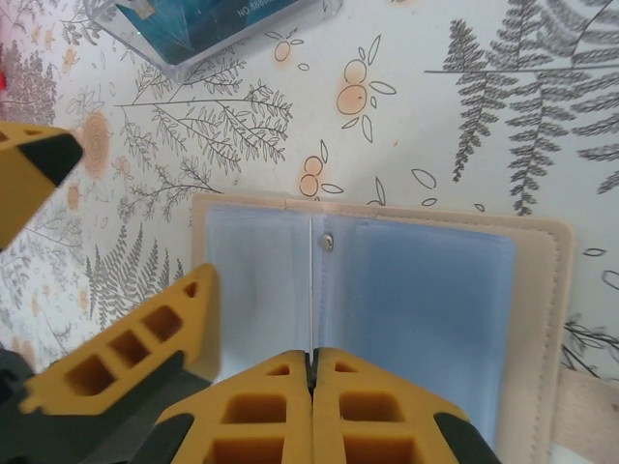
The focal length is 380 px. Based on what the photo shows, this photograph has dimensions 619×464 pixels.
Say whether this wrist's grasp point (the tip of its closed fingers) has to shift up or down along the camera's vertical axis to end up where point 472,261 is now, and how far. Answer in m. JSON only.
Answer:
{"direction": "up", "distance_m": 0.025}

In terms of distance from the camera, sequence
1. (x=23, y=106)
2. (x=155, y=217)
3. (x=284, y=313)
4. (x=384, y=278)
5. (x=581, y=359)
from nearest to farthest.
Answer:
(x=581, y=359)
(x=384, y=278)
(x=284, y=313)
(x=155, y=217)
(x=23, y=106)

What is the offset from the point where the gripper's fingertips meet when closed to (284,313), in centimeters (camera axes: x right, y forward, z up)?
(-1.1, 6.5, 0.0)

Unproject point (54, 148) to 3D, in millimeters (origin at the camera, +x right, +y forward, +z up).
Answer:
(-113, 166, 36)

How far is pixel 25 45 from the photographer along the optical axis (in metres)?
0.344

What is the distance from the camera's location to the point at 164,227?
0.223 meters

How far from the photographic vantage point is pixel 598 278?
99 millimetres

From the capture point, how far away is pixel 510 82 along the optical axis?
10.9 cm

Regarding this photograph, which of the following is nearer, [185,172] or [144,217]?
[185,172]

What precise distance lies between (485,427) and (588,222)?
0.218 ft

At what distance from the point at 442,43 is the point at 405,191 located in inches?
1.91

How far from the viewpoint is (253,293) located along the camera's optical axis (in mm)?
169

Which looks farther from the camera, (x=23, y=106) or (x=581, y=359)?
(x=23, y=106)

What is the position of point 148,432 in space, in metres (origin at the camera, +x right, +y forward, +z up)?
(-0.048, 0.111, -0.059)

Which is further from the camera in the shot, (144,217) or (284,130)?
(144,217)

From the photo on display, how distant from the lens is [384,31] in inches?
5.20

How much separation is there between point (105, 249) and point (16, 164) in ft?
0.400

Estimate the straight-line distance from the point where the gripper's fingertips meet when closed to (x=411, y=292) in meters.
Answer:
0.048

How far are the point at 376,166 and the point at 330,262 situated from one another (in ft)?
0.129

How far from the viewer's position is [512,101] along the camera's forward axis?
109 mm

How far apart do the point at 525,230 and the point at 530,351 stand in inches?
1.37

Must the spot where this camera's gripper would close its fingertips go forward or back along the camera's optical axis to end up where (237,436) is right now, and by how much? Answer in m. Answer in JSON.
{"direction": "back", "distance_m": 0.036}

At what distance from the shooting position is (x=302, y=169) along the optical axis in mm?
158

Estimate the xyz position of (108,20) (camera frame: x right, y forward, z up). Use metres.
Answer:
(-0.130, 0.244, 0.136)

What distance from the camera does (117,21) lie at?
0.235 metres

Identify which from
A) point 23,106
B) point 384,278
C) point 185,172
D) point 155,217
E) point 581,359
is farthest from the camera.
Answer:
point 23,106

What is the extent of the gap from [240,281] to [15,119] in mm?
352
